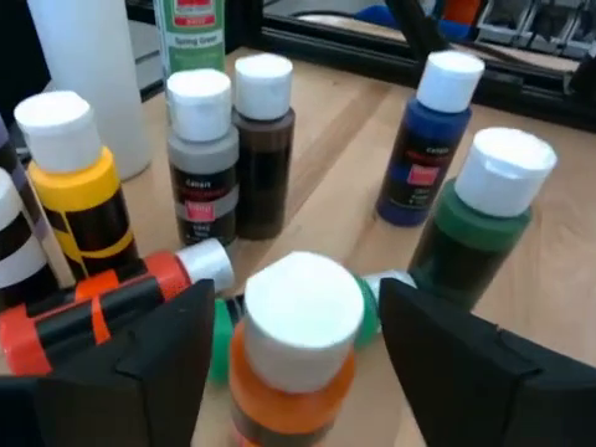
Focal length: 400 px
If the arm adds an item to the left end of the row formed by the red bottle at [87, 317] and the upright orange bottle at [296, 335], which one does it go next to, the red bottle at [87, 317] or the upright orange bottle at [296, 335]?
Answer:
the red bottle
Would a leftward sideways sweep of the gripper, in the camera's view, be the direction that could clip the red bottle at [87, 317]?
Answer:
yes
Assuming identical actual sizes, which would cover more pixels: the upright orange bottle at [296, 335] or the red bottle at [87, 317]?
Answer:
the upright orange bottle
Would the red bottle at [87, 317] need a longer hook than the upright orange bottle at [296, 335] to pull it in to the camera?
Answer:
yes
